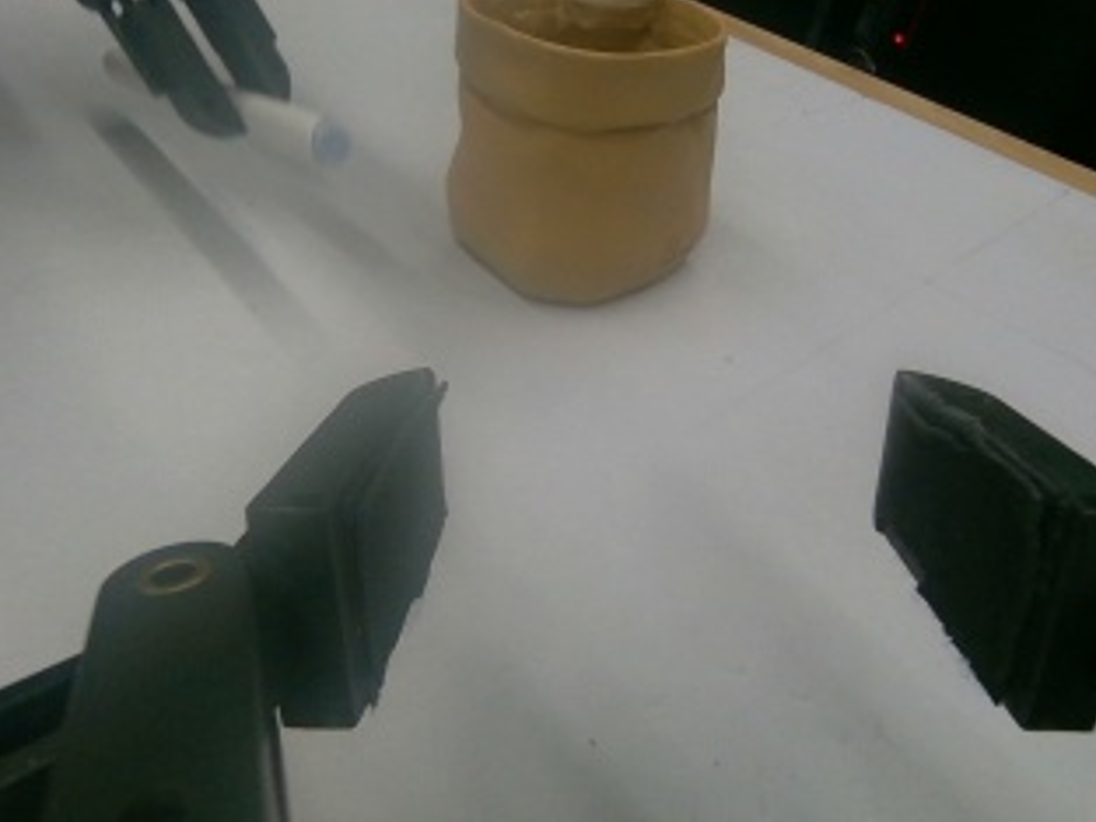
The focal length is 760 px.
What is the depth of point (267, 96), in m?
0.222
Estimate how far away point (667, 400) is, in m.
0.213
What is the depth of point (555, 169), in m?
0.206
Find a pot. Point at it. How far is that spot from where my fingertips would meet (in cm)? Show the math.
Where the fingertips would meet: pixel (661, 446), depth ≈ 11.2 cm
Pot: pixel (590, 148), depth ≈ 20.1 cm
Forward = object depth - fingertip depth = 20.1 - 11.2 = 8.9 cm
Right of the fingertips ≈ -1.2 cm
Down from the fingertips ≈ -7.3 cm
Distance = sqrt(forward^2 + right^2 + down^2) = sqrt(8.9^2 + (-1.2)^2 + (-7.3)^2) = 11.6 cm
